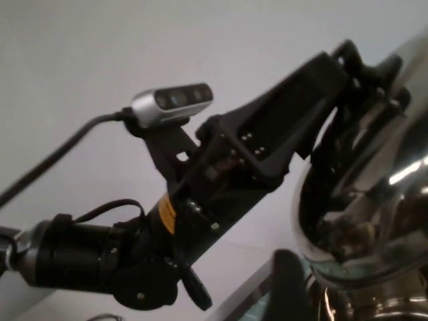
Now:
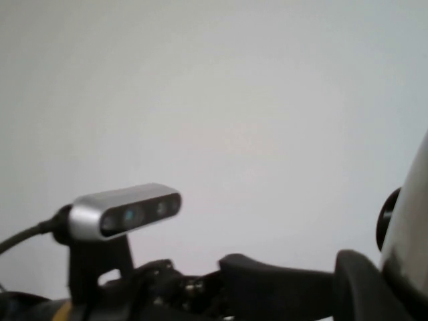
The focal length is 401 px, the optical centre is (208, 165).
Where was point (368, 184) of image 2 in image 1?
out of view
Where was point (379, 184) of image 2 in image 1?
out of view
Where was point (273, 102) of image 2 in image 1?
out of view
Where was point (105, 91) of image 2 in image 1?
[164, 16]
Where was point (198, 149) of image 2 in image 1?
[267, 59]
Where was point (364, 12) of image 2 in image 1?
out of view
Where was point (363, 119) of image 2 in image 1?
out of view
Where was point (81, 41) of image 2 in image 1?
out of view
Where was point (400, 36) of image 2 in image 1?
out of view
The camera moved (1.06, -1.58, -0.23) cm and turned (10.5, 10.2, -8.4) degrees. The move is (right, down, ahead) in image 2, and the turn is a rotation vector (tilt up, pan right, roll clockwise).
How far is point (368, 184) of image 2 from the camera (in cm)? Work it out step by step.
Match in image 1: out of view, so can't triangulate
Depth by eye ≈ 65.8 cm
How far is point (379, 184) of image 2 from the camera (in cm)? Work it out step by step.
Match in image 1: out of view, so can't triangulate
Depth by eye ≈ 65.3 cm
